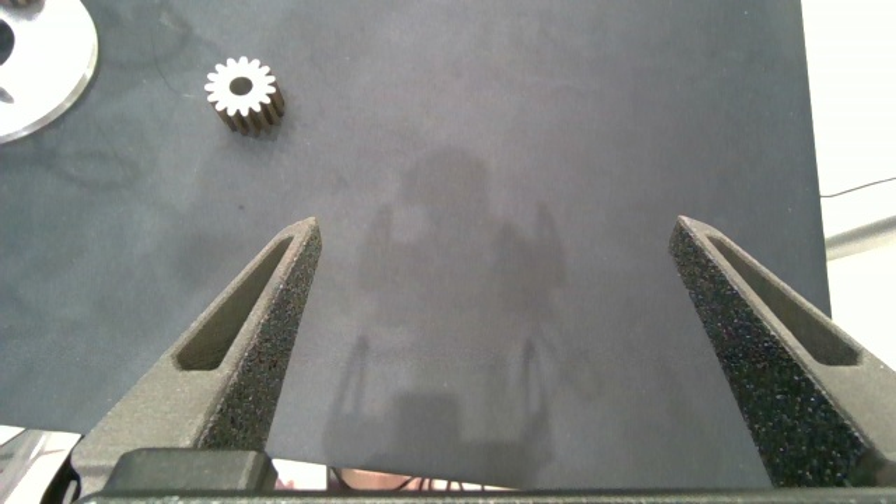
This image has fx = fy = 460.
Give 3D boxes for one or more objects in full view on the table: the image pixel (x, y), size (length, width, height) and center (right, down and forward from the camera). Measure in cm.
1. small metal gear: [244, 93], [4.4, 4.0, 2.4], [-12.9, -9.7, 29.4] cm

